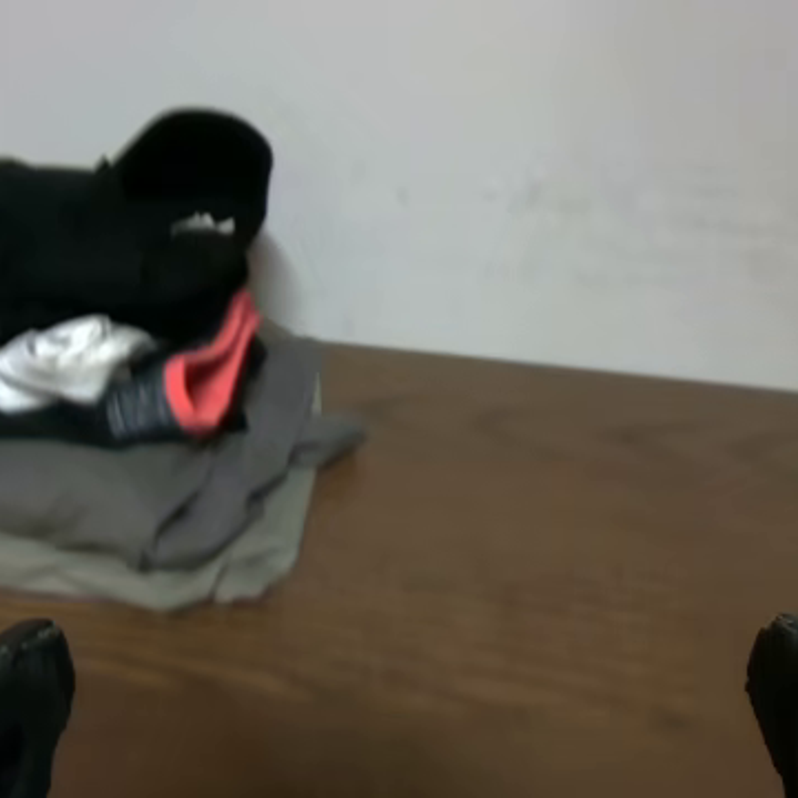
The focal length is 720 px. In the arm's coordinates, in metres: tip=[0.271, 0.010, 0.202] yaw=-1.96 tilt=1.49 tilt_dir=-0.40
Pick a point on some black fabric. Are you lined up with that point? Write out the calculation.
Black fabric: at (23, 247)
Going straight down, the gripper lands: below the picture
Offset right in the picture ~ -0.214 m
Offset up in the picture ~ 0.324 m
Picture right, in the arm's axes = (cos(yaw), sin(yaw)) = (cos(-1.96), sin(-1.96)) = (-0.379, -0.925)
Picture up, in the arm's axes = (-sin(yaw), cos(yaw)) = (0.925, -0.379)
Move = offset right * picture right + offset up * picture up = -0.214 * (-0.379, -0.925) + 0.324 * (0.925, -0.379) = (0.381, 0.075) m
Goal = tip + move = (0.271, 0.010) + (0.381, 0.075) = (0.652, 0.085) m
Distance to move = sqrt(0.381**2 + 0.075**2) = 0.388 m
Lined up (within 0.02 m)? 0.388 >= 0.02, so no
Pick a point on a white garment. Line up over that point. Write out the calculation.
White garment: at (58, 364)
Going straight down, the gripper lands: below the picture
Offset right in the picture ~ -0.178 m
Offset up in the picture ~ 0.276 m
Picture right, in the arm's axes = (cos(yaw), sin(yaw)) = (cos(-1.96), sin(-1.96)) = (-0.379, -0.925)
Picture up, in the arm's axes = (-sin(yaw), cos(yaw)) = (0.925, -0.379)
Move = offset right * picture right + offset up * picture up = -0.178 * (-0.379, -0.925) + 0.276 * (0.925, -0.379) = (0.323, 0.060) m
Goal = tip + move = (0.271, 0.010) + (0.323, 0.060) = (0.594, 0.070) m
Distance to move = sqrt(0.323**2 + 0.060**2) = 0.329 m
Lined up before moving (within 0.02 m)? 0.329 >= 0.02, so no
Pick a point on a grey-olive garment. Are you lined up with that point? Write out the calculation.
Grey-olive garment: at (156, 502)
Going straight down, the gripper lands: below the picture
Offset right in the picture ~ -0.108 m
Offset up in the picture ~ 0.210 m
Picture right, in the arm's axes = (cos(yaw), sin(yaw)) = (cos(-1.96), sin(-1.96)) = (-0.379, -0.925)
Picture up, in the arm's axes = (-sin(yaw), cos(yaw)) = (0.925, -0.379)
Move = offset right * picture right + offset up * picture up = -0.108 * (-0.379, -0.925) + 0.210 * (0.925, -0.379) = (0.235, 0.020) m
Goal = tip + move = (0.271, 0.010) + (0.235, 0.020) = (0.506, 0.030) m
Distance to move = sqrt(0.235**2 + 0.020**2) = 0.236 m
Lined up (within 0.02 m)? 0.236 >= 0.02, so no
